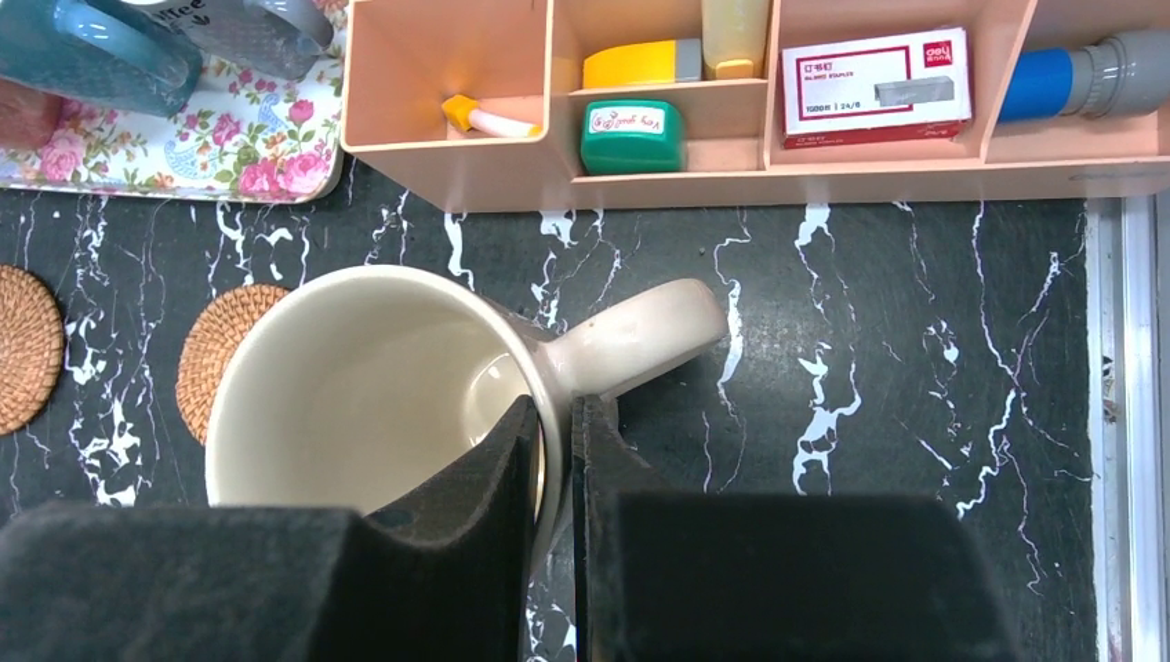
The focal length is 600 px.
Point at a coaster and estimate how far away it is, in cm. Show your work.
Pixel: (238, 309)
Edges: (181, 416), (253, 285)
Apparent span = √((253 - 181)² + (416 - 285)²) = 149 px
Physical span ≈ 8.5 cm
Depth = focal length × physical span / apparent span = 600 × 8.5 / 149 = 34.2 cm
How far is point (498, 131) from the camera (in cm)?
26.1
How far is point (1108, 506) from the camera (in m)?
0.245
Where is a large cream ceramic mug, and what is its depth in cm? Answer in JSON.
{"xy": [384, 364], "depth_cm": 17.9}
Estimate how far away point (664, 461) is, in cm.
28.2
